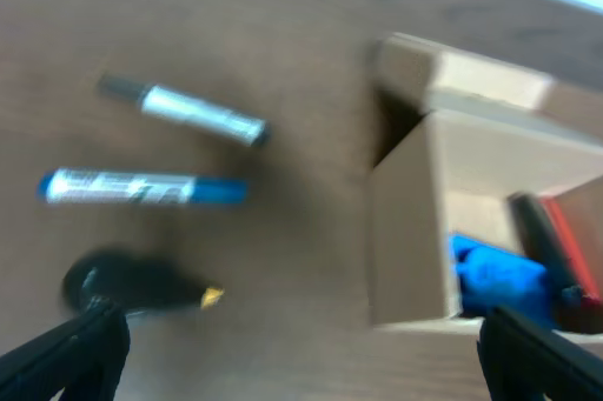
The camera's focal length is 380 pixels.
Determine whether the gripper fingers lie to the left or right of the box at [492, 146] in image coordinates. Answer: left
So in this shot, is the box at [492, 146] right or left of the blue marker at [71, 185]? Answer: right
